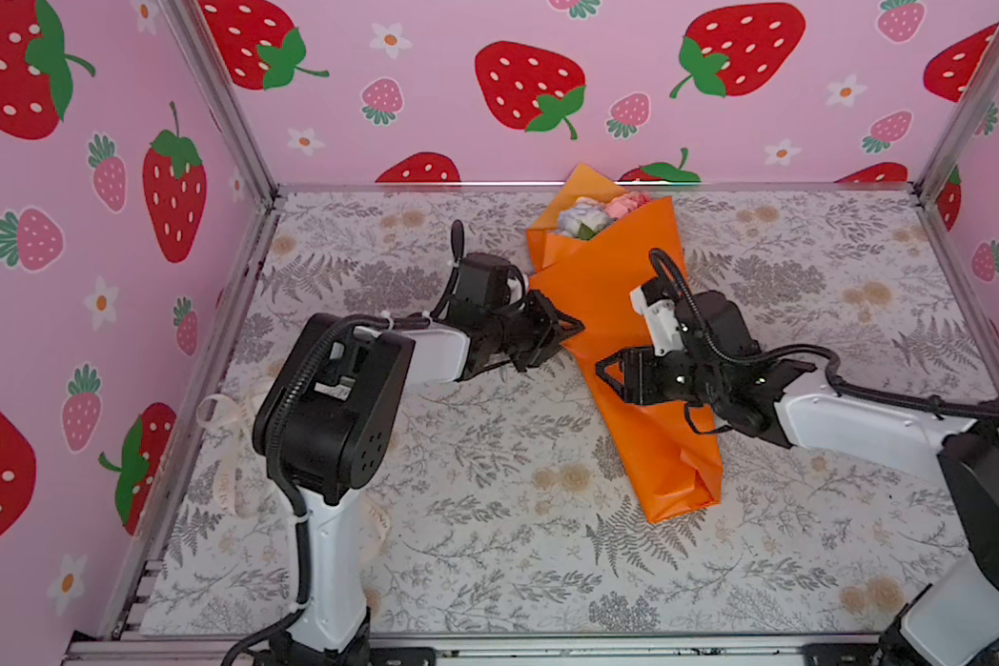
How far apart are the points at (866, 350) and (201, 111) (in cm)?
108.4
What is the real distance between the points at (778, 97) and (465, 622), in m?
0.892
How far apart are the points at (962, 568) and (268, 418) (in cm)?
55.7
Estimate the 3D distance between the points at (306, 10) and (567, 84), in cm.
40.6
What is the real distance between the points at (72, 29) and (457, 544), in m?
0.741
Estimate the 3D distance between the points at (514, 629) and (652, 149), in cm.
77.6
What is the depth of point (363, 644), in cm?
66.8
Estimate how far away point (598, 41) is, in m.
1.064
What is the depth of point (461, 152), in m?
1.237
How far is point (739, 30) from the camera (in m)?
1.057
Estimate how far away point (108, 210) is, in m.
0.853
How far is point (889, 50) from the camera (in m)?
1.073
